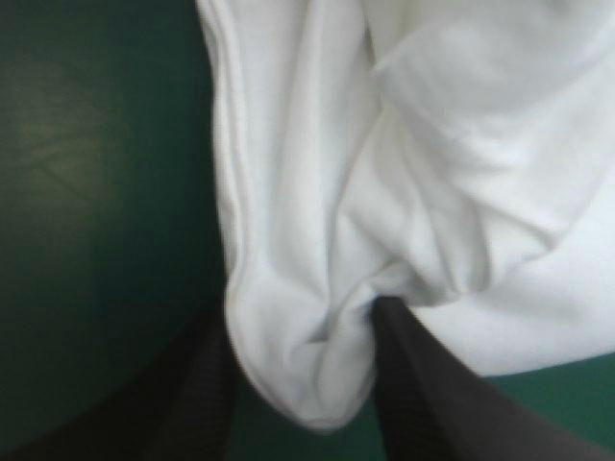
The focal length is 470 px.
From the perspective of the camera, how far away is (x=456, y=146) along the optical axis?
97 mm

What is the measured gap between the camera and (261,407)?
0.124 meters

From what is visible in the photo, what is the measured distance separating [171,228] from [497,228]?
0.234 feet

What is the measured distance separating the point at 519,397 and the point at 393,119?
0.084 meters

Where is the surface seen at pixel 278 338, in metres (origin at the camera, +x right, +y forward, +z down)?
(-0.006, 0.108, 0.030)

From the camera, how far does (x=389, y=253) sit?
10.9 cm

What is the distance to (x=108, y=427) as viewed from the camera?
0.065 metres

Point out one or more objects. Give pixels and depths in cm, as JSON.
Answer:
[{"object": "T-shirt", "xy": [461, 144], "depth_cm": 9.7}]

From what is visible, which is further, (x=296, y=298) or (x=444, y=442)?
(x=296, y=298)

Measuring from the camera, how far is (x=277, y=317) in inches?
4.26

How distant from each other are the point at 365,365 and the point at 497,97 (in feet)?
0.220

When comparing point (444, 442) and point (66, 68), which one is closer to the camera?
point (444, 442)

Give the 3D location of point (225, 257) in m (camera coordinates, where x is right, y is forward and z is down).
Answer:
(-0.018, 0.111, 0.012)

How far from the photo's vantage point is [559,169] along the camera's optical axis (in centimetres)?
10.3

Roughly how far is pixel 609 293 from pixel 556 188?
0.121 feet

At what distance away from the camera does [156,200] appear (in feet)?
0.345

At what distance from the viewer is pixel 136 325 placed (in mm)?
114
